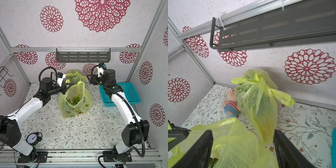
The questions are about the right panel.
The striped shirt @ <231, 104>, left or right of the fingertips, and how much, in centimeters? left 6.9
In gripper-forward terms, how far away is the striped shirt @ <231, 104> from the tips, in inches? 14.0
